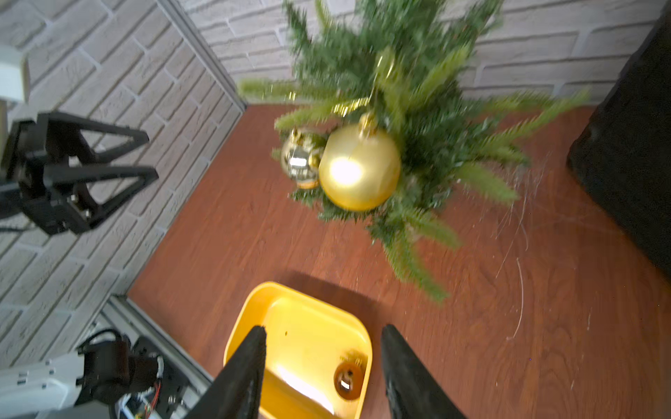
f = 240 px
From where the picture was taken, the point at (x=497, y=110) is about 232 mm away.
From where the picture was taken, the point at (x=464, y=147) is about 226 mm away.
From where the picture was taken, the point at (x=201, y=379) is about 478 mm away.
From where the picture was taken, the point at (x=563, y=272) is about 338 mm away.
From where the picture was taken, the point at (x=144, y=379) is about 495 mm away.
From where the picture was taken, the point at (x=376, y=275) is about 436 mm away.
